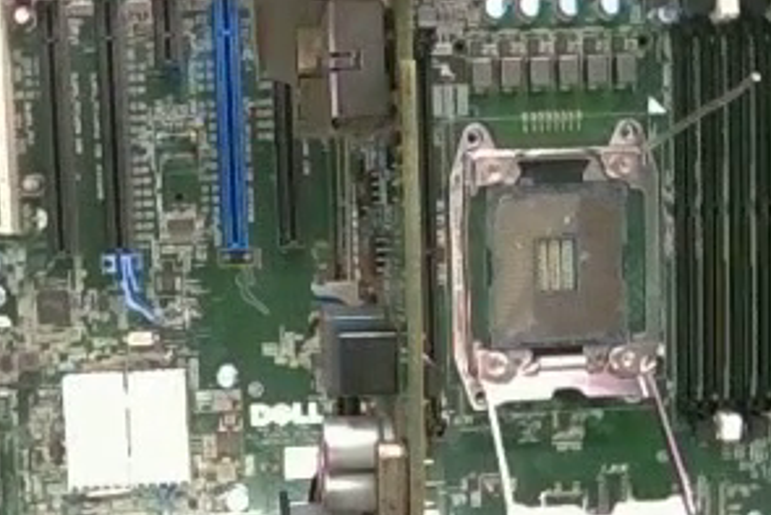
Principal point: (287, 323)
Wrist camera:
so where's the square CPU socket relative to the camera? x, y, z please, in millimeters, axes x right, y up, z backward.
(96, 32, -372)
